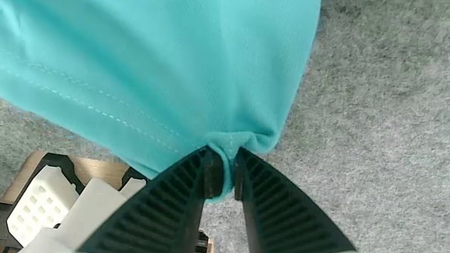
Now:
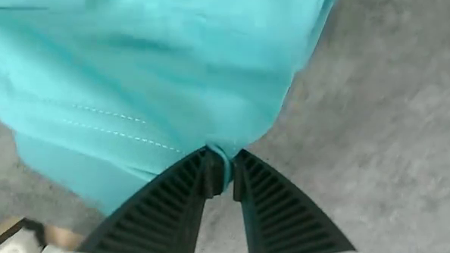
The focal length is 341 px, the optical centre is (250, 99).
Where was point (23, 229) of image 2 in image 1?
[46, 166]
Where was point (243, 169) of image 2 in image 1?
on the gripper
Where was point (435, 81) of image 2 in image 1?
out of view
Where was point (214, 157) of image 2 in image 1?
on the gripper
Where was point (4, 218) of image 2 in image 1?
[25, 157]
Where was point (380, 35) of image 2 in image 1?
out of view
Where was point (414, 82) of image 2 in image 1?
out of view
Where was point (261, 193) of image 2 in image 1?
on the gripper
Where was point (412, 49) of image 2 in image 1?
out of view
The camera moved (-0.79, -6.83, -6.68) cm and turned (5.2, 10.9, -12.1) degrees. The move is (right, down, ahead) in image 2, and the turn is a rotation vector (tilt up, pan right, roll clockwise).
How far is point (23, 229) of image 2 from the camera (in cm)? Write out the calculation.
Match in image 1: (46, 166)
Lens distortion: small
With the camera's turn undone = (46, 166) rotated by (-5.2, -10.9, 12.1) degrees = (-75, 152)
Parallax in x = -75 - 23 = -98 px
Pixels from centre = -75 - 250 = -325 px
Depth = (focal length * move right - pixels from centre * move ahead) / parallax = (341 * (-0.79) - (-325) * (-6.68)) / (-98) = (-269.39 - 2171) / (-98) = -2440.39 / (-98) = 24.9 cm
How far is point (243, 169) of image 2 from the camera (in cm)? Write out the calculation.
Match in image 1: it moves with the camera, so can't triangulate
Estimated depth ~ 11.9 cm
